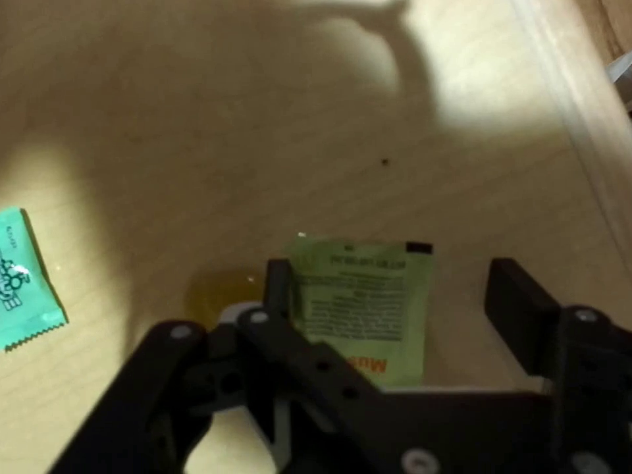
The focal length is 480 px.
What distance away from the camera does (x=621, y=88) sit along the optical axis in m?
0.44

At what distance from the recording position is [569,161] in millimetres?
167

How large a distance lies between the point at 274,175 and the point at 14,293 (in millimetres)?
125

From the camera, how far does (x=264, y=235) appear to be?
0.19 metres

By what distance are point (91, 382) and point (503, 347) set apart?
16.9cm

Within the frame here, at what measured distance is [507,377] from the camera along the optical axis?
170 millimetres

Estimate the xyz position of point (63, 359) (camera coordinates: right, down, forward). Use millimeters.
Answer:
(-112, 54, 211)

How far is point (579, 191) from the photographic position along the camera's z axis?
0.545ft

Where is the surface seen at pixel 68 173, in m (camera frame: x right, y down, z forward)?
(-0.111, -0.028, 0.214)

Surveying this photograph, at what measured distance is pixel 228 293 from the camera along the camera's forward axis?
19.4 cm

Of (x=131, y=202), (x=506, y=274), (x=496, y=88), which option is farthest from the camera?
(x=131, y=202)

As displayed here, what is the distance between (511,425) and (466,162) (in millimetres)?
108

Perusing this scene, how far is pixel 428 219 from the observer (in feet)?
0.58

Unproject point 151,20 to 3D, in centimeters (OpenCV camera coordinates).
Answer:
(-7.1, -9.3, 20.7)

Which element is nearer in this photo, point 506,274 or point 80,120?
point 506,274

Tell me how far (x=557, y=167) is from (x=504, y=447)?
11.5 centimetres

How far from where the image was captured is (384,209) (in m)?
0.18

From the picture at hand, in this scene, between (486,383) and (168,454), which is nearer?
(168,454)

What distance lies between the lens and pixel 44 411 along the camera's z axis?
8.38 inches

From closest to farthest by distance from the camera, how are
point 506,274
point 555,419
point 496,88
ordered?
point 555,419 → point 506,274 → point 496,88

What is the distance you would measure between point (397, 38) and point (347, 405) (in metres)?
0.14

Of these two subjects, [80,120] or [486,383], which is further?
[80,120]

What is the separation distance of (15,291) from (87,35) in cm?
11.8
